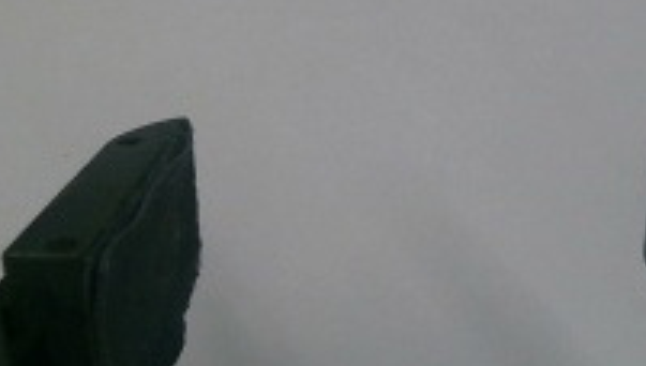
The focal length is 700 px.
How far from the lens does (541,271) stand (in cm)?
18.1

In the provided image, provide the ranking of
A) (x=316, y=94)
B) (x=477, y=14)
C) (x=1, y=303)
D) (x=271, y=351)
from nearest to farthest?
(x=1, y=303)
(x=271, y=351)
(x=316, y=94)
(x=477, y=14)

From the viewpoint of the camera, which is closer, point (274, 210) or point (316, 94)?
point (274, 210)

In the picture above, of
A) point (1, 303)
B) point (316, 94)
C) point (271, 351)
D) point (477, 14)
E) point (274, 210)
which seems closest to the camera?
point (1, 303)

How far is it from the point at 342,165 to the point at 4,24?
0.10m

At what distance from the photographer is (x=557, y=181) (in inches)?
7.97

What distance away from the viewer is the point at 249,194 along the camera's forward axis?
0.17m

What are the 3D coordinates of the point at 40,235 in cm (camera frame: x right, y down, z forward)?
(-2.6, 0.5, 6.8)

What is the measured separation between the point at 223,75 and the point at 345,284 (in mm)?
70

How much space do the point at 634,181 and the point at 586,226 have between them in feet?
0.10

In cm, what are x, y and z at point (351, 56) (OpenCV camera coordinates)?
(0.9, -4.0, 21.4)

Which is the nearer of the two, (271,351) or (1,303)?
(1,303)

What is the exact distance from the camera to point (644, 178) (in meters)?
0.21

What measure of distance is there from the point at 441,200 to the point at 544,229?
3.0cm

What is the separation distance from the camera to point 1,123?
171 millimetres

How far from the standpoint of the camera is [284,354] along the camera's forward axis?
0.502ft

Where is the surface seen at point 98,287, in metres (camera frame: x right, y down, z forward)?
(-0.020, 0.009, 0.066)

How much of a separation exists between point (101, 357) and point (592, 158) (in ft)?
0.59

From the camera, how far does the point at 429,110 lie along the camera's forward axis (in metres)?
0.21

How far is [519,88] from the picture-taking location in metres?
0.22

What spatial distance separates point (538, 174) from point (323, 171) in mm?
65

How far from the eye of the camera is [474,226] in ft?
0.61
